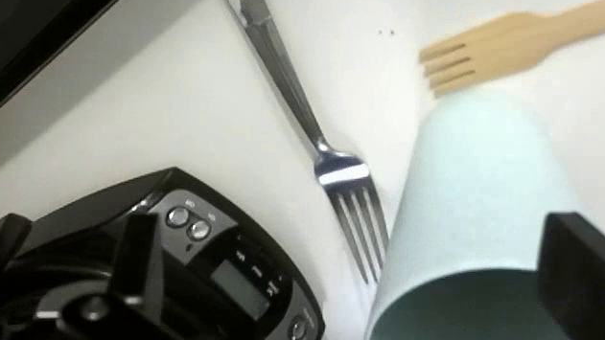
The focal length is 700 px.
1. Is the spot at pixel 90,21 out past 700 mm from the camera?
No
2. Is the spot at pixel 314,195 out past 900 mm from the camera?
No
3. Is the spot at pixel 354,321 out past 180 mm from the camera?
Yes
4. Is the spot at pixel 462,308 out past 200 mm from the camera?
Yes
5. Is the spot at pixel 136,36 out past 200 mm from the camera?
Yes
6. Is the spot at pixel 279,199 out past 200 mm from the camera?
Yes
